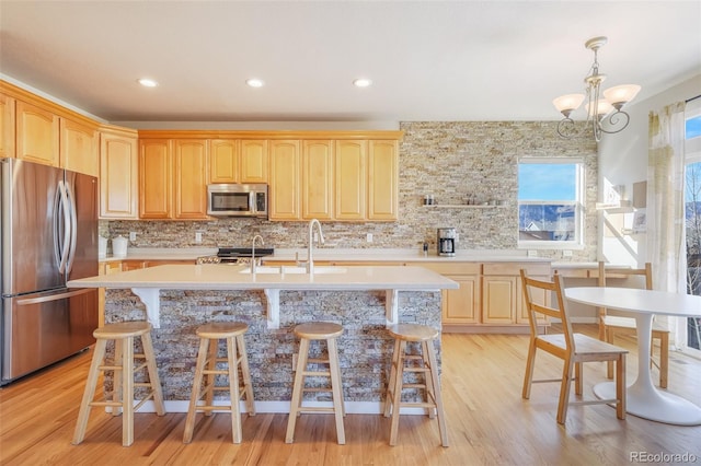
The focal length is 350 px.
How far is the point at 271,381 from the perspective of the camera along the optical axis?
220 centimetres

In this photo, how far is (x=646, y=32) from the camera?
2.42m

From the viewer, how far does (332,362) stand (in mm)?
1871

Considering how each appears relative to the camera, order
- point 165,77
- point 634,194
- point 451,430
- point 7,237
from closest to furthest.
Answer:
point 451,430 < point 7,237 < point 165,77 < point 634,194

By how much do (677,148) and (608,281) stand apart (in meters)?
1.62

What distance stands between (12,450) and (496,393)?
2915mm

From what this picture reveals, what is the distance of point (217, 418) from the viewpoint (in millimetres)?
2127

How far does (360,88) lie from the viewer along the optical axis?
3393 millimetres

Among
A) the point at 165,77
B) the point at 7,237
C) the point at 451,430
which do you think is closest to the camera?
the point at 451,430

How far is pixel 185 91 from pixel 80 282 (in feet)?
7.69

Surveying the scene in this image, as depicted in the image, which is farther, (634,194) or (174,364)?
(634,194)

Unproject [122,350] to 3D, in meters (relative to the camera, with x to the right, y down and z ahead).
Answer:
(-1.36, 0.70, 2.05)

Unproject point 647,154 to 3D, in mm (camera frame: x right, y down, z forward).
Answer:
(3137, -826, 3645)

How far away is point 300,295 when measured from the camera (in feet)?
7.15

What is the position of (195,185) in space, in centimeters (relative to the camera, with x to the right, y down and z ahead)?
(-187, -57, 417)

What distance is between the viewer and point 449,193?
4.49 meters

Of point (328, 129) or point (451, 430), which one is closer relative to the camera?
point (451, 430)

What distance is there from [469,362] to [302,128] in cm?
332

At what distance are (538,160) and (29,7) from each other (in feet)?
16.6

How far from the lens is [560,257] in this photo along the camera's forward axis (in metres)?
4.45

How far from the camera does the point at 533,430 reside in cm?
201

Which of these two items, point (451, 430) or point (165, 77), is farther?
point (165, 77)

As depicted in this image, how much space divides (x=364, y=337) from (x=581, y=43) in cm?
264
